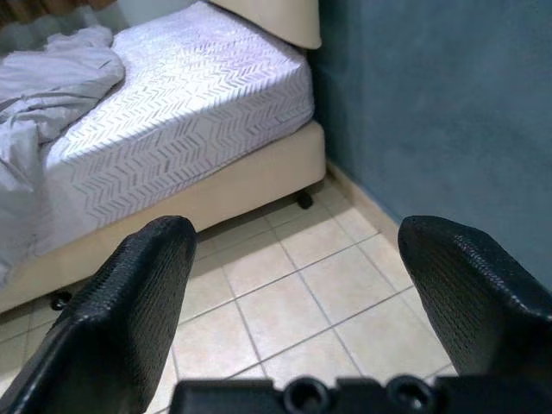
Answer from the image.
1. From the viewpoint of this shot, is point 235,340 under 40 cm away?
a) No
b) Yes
a
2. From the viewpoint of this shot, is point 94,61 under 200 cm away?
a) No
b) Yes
b
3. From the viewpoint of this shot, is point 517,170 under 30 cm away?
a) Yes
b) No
b
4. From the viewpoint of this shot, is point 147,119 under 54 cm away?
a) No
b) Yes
a
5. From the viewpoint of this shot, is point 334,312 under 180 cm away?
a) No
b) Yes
b
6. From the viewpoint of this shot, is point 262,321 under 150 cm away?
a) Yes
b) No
a
